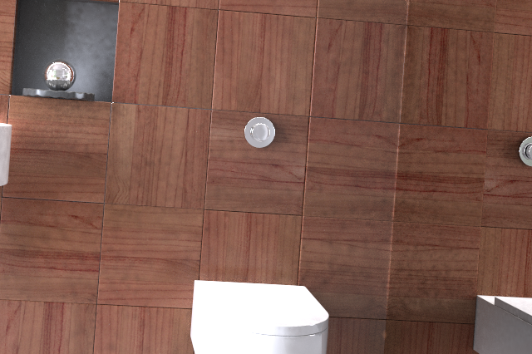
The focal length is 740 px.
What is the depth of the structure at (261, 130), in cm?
233.2
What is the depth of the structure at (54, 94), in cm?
230.4
